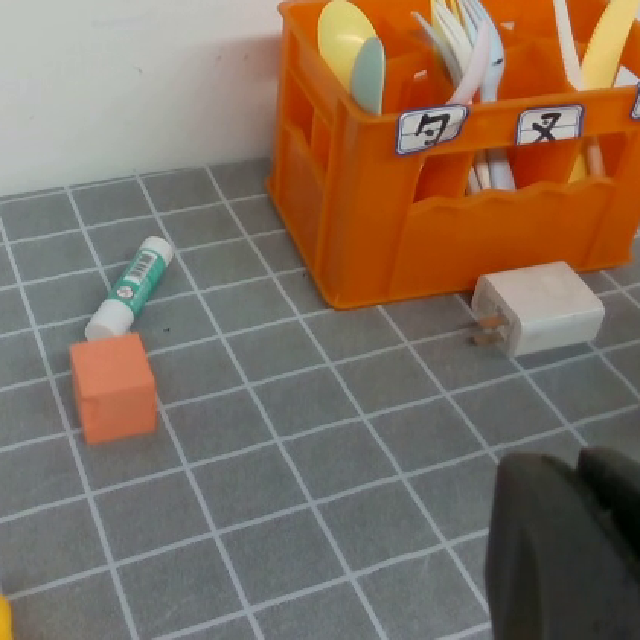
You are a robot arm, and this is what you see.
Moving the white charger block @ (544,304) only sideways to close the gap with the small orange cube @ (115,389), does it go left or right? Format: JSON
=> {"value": "left"}
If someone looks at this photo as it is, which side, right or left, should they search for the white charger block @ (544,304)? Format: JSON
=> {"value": "right"}
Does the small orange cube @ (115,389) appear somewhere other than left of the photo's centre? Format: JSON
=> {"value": "no"}
